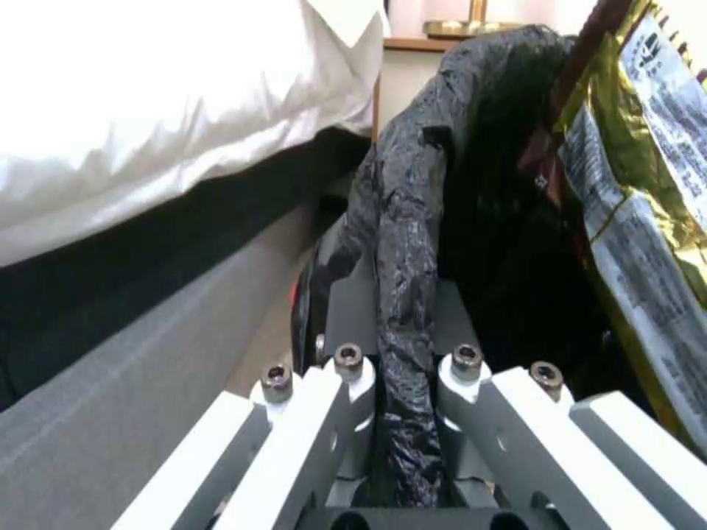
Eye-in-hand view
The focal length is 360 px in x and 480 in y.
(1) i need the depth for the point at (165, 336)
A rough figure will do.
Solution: 0.47 m
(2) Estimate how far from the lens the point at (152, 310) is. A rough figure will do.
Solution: 0.46 m
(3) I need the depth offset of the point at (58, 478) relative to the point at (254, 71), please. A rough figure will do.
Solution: -0.11 m
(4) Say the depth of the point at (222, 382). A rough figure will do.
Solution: 0.62 m
